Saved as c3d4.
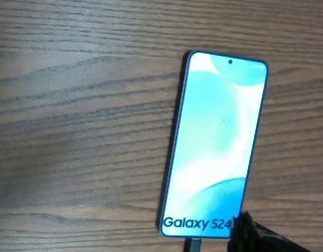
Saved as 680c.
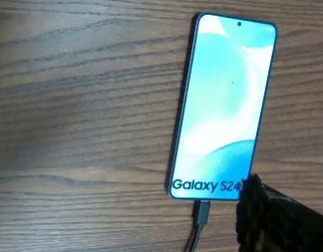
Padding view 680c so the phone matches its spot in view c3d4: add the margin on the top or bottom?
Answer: top
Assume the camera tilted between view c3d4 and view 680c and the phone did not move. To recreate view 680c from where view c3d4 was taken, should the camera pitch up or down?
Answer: down
